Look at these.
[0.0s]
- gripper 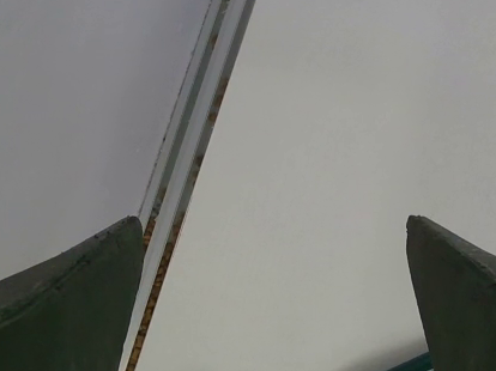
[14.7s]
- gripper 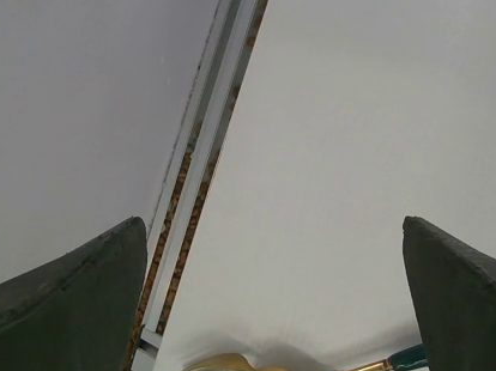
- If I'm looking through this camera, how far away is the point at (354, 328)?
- About 302 millimeters from the camera.
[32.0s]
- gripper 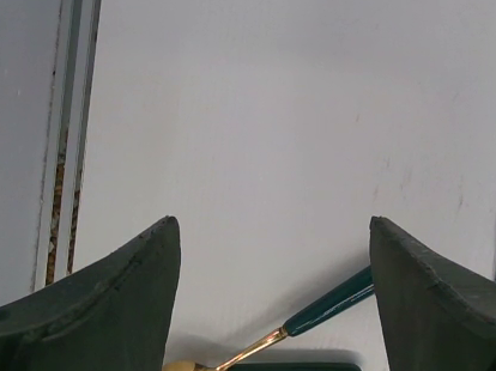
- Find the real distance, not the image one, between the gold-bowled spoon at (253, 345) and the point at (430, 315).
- Estimated: 234 millimeters.
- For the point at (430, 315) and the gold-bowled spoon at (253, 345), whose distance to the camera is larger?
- That would be the gold-bowled spoon at (253, 345).
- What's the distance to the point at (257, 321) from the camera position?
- Looks like 307 millimeters.
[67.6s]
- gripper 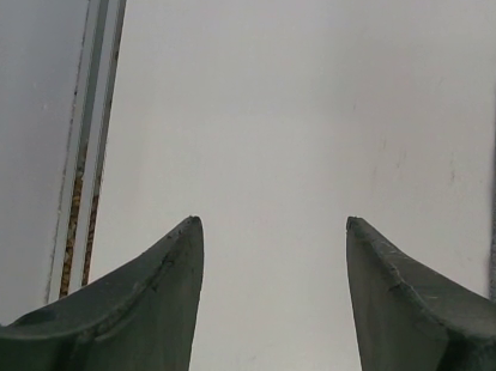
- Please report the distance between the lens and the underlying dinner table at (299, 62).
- About 326 millimeters.
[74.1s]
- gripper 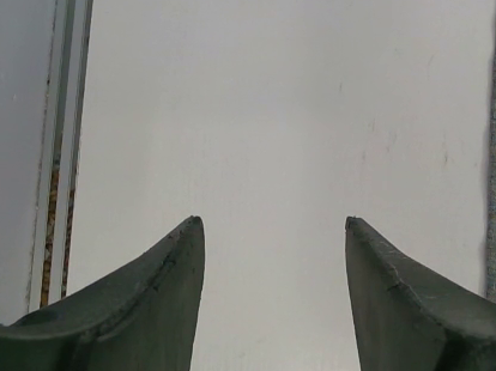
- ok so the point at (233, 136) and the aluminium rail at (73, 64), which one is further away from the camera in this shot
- The aluminium rail at (73, 64), it's more distant.
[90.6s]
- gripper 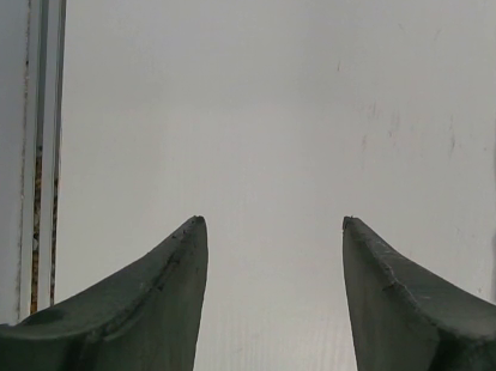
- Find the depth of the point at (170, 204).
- I'd say 296 millimeters.
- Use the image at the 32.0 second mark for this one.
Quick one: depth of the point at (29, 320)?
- 75 millimeters from the camera.
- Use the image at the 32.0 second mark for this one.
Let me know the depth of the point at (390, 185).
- The camera is 276 millimeters from the point at (390, 185).
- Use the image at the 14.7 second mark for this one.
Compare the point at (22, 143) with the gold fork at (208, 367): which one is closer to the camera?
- The closer one is the point at (22, 143).
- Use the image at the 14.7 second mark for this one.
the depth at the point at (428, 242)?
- I'd say 122 millimeters.
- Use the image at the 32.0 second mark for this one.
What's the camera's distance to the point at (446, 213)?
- Roughly 268 millimeters from the viewpoint.
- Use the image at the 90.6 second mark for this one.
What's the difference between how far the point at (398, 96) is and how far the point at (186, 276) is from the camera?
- About 139 millimeters further away.
